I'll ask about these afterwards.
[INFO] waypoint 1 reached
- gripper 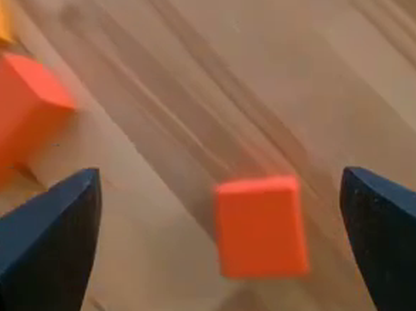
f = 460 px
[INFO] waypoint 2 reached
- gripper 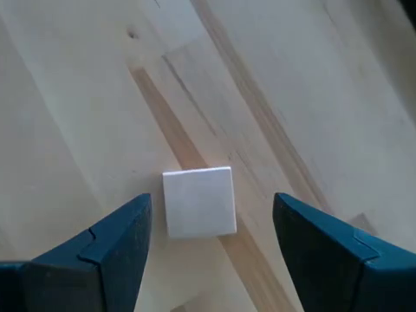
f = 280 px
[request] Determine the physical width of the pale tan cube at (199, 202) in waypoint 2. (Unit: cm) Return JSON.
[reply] {"result_cm": 3}
